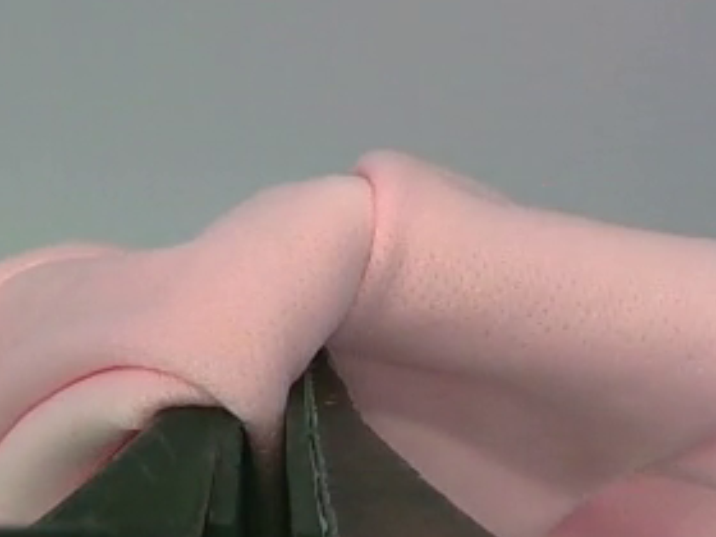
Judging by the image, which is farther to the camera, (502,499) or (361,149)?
(361,149)

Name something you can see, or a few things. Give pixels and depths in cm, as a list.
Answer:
- pink cloth (461, 343): 15.2 cm

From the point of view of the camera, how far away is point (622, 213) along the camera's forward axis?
50.5cm

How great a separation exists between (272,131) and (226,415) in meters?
0.394

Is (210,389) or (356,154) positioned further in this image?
(356,154)

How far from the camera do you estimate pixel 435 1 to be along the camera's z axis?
1.392 ft

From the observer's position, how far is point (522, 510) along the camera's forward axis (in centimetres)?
18.3

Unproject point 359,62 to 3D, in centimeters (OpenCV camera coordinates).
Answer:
(0.0, -9.3, 45.4)

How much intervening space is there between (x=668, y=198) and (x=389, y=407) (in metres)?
0.362

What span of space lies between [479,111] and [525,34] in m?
0.048

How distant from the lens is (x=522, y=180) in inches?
19.53

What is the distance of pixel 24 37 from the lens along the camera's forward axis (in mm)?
468

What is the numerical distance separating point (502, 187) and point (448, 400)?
13.59 inches

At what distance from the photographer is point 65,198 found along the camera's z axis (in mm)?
556

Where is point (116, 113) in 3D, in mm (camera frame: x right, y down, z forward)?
(-122, -78, 500)

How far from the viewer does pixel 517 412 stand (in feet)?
0.551

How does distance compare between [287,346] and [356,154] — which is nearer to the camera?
[287,346]

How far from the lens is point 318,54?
45.5 centimetres
